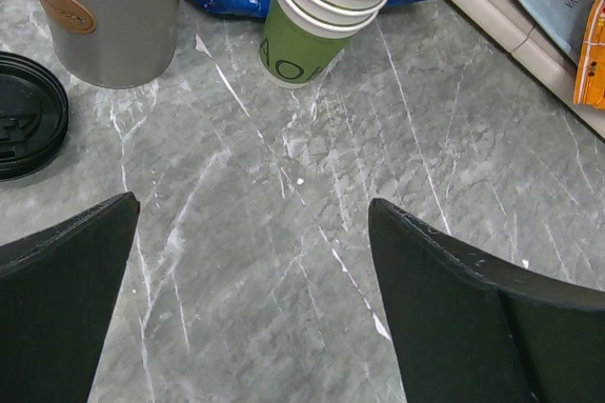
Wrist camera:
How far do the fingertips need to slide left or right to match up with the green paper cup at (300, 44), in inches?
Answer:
It comes to 1.2 inches to the right.
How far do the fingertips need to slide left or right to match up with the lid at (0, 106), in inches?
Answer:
It's 7.4 inches to the left.
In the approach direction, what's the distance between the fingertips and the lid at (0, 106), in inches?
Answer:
The lid at (0, 106): 5.2 inches.
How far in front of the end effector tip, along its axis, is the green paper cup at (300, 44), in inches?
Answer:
Approximately 8.0 inches.
